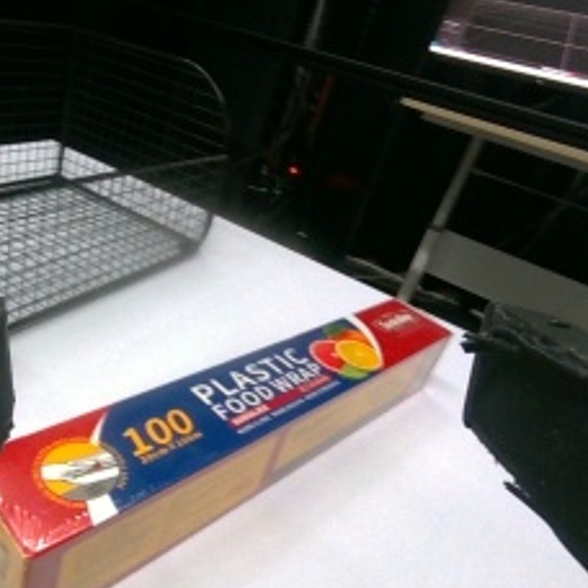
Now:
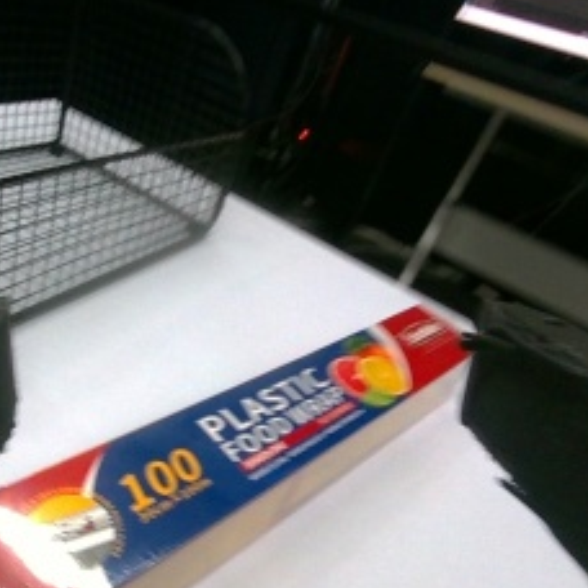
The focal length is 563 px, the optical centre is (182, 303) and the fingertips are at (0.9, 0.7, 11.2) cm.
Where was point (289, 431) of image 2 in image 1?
[272, 396]
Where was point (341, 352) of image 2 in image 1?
[319, 336]
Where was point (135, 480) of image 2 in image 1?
[136, 433]
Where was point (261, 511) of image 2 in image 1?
[250, 466]
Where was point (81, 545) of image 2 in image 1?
[90, 479]
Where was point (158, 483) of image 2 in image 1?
[156, 435]
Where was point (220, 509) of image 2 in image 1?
[211, 455]
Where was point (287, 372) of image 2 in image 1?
[270, 351]
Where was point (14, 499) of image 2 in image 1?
[32, 445]
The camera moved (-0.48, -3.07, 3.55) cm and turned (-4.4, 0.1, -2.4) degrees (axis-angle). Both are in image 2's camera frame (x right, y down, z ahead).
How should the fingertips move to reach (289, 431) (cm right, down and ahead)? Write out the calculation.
In image 1: (272, 396)
Lens distortion: small
With the camera's turn undone = (272, 396) rotated by (4.4, -0.1, 2.4) degrees = (267, 356)
Shift in y = 356 - 431 = -75 px
Pixels from centre = 356 - 303 = 53 px
Depth = (focal length * move down - pixels from centre * move ahead) / shift = (563 * (-3.07) - 53 * 3.55) / (-75) = (-1728.41 - 188.15) / (-75) = -1916.56 / (-75) = 25.6 cm
Right of the camera = (x - centre x) * depth / focal length = (289 - 182) * 25.6 / 563 = 4.9 cm
Down from the camera = (y - centre y) * depth / focal length = (431 - 303) * 25.6 / 563 = 5.8 cm
Offset = (right, down, depth) - fingertips = (4.9, 5.8, 25.6) - (0.9, 0.7, 11.2) = (4.0, 5.1, 14.4) cm
If I closed now, would that point be between the fingertips? no
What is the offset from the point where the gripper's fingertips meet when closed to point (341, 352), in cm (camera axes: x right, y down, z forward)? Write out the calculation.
In image 1: (319, 336)
Lens distortion: small
With the camera's turn undone = (319, 336) rotated by (4.4, -0.1, 2.4) degrees = (317, 298)
Shift in y = 298 - 352 = -54 px
Pixels from centre = 298 - 303 = -5 px
Depth = (focal length * move down - pixels from centre * move ahead) / shift = (563 * (-3.07) - (-5) * 3.55) / (-54) = (-1728.41 - (-17.75)) / (-54) = -1710.66 / (-54) = 31.7 cm
Right of the camera = (x - centre x) * depth / focal length = (341 - 182) * 31.7 / 563 = 9.0 cm
Down from the camera = (y - centre y) * depth / focal length = (352 - 303) * 31.7 / 563 = 2.8 cm
Offset = (right, down, depth) - fingertips = (9.0, 2.8, 31.7) - (0.9, 0.7, 11.2) = (8.1, 2.1, 20.5) cm
If I closed now, would that point be between the fingertips? no
